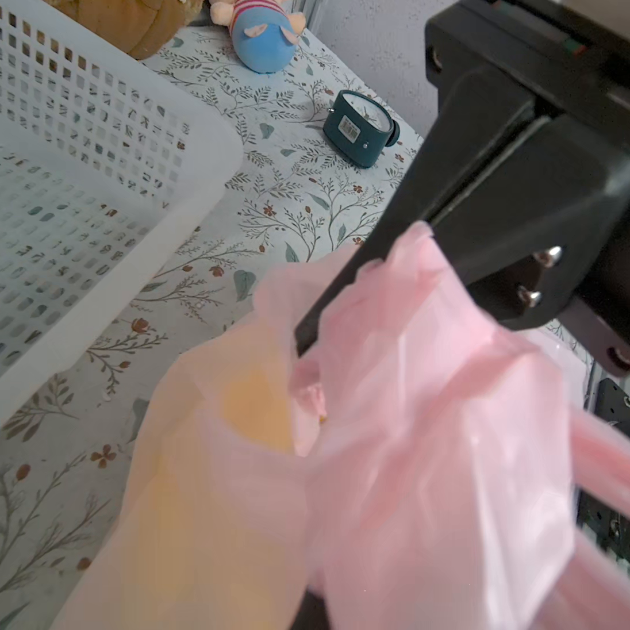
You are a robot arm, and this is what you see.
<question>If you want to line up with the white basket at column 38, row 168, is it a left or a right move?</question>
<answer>Left for the white basket at column 38, row 168.</answer>
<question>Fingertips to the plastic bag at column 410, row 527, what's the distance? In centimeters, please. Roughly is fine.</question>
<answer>Looks like 5 centimeters.</answer>
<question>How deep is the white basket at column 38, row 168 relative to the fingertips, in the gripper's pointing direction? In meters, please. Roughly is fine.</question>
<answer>0.26 meters forward.</answer>
